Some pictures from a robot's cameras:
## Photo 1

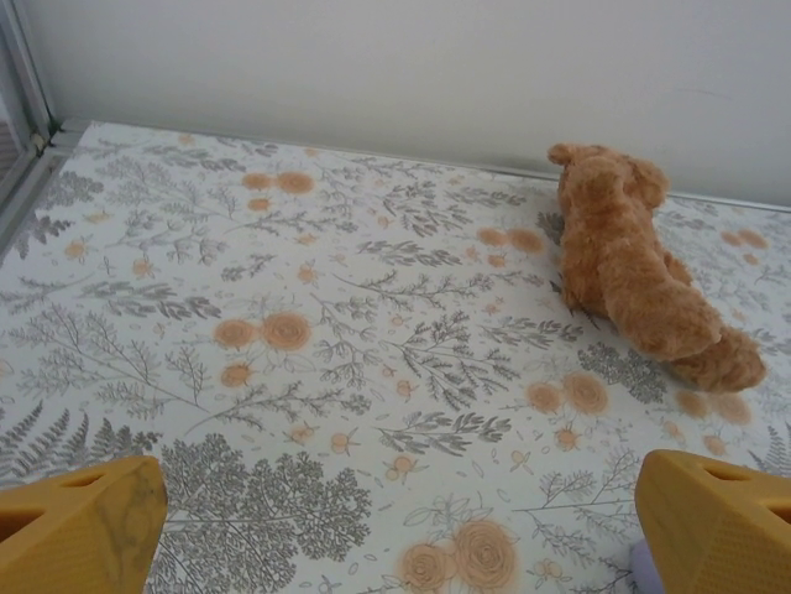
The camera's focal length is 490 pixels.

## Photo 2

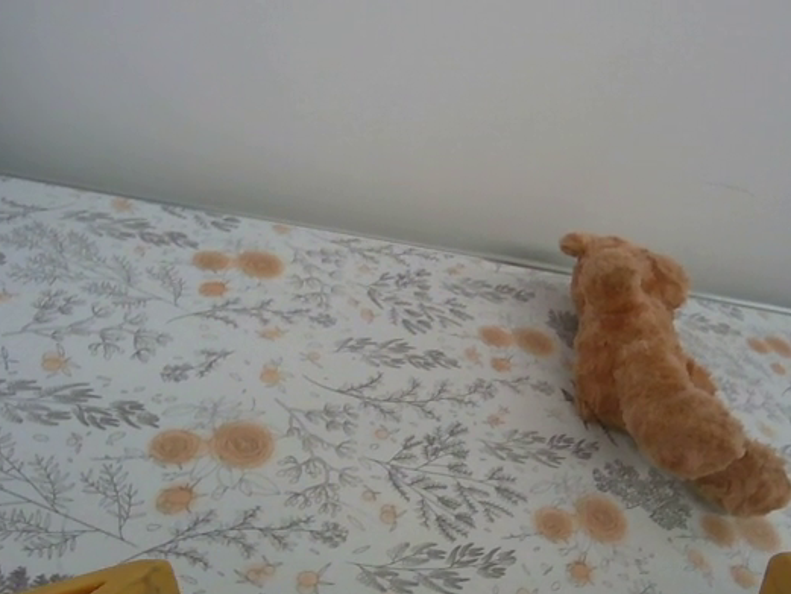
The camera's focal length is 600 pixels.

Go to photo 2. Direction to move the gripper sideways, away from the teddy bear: left.
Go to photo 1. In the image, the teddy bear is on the right.
